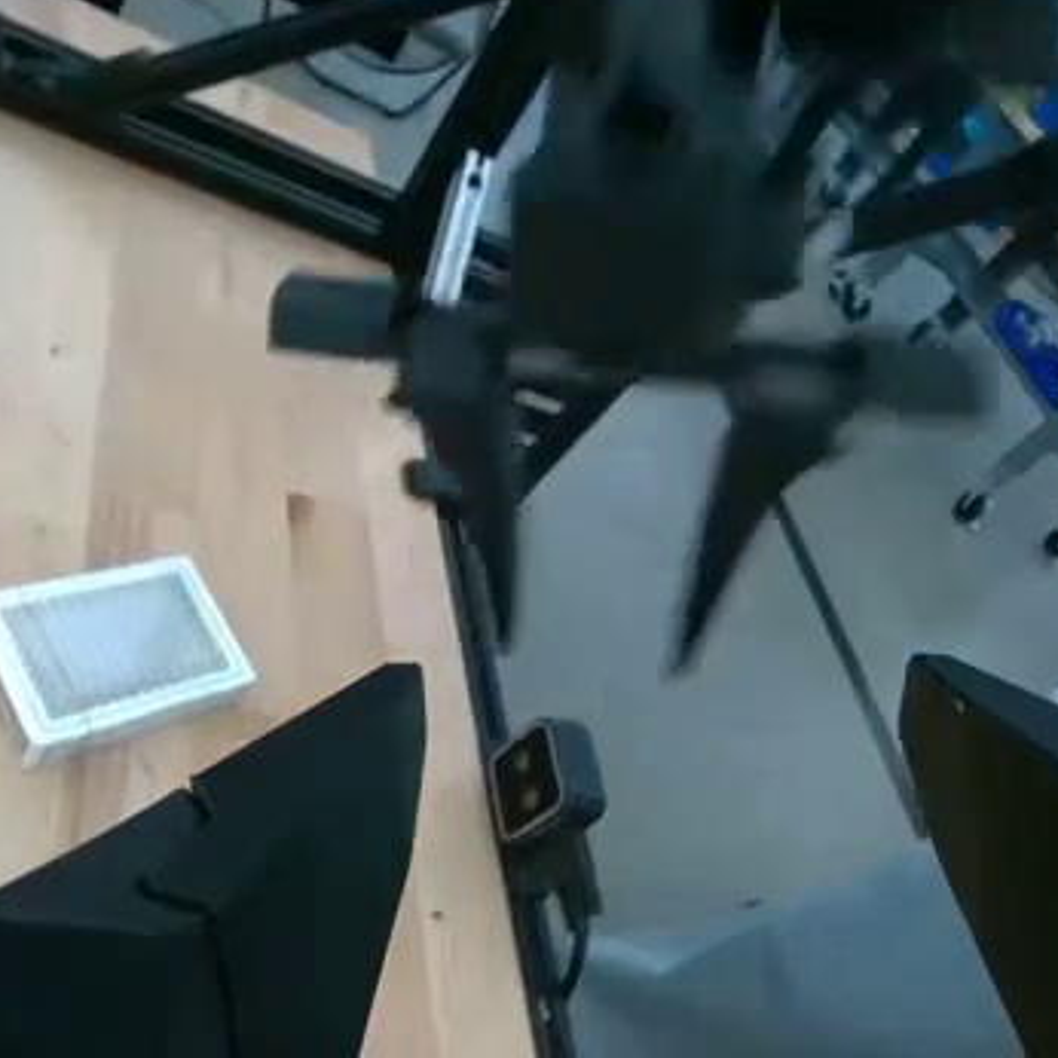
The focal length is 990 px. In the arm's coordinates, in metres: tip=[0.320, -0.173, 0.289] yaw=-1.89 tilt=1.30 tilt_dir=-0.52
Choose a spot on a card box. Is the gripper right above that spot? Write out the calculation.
Card box: pixel (108, 652)
Where the gripper would land: below the picture
Gap right in the picture ≈ -0.042 m
Gap up in the picture ≈ 0.188 m
Picture right, in the arm's axes = (cos(yaw), sin(yaw)) = (cos(-1.89), sin(-1.89)) = (-0.314, -0.949)
Picture up, in the arm's axes = (-sin(yaw), cos(yaw)) = (0.949, -0.314)
Move = gap right × picture right + gap up × picture up = -0.042 × (-0.314, -0.949) + 0.188 × (0.949, -0.314) = (0.192, -0.019) m
New position = tip + move = (0.320, -0.173) + (0.192, -0.019) = (0.512, -0.192) m
Length of the move = √(0.192² + (-0.019)²) = 0.193 m
Lined up (within 0.02 m)? 0.193 ≥ 0.02, so no
